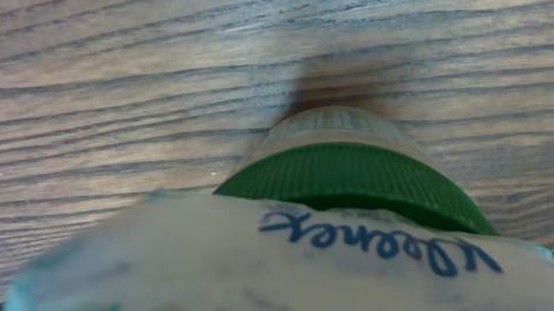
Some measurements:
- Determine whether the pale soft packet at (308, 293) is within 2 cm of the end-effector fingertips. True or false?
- false
